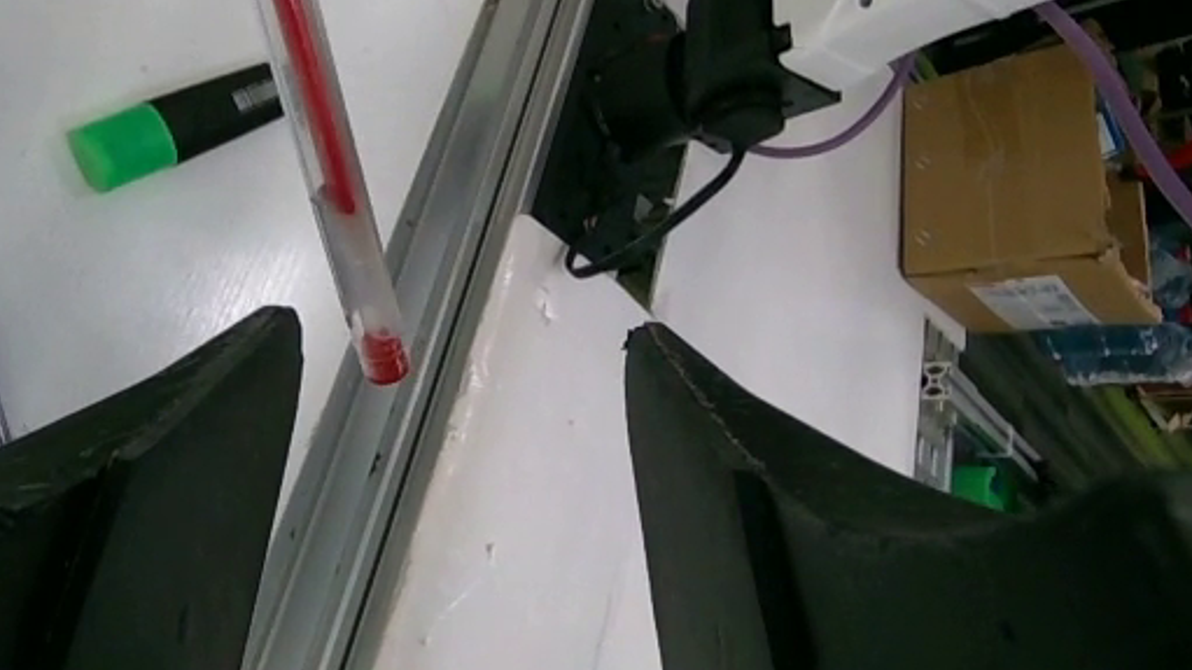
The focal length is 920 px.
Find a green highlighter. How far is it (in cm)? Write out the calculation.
Pixel: (192, 120)
Endpoints: (165, 96), (188, 157)
Size in pixels = sqrt((188 - 165)**2 + (157 - 96)**2) = 65 px
True size ~ 2.6 cm
Distance = focal length * true size / size in pixels = 920 * 2.6 / 65 = 36.8 cm
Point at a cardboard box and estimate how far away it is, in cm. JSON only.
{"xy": [1020, 229], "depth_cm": 75.5}
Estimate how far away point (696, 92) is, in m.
0.473
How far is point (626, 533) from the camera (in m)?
0.524
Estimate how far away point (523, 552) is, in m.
0.464
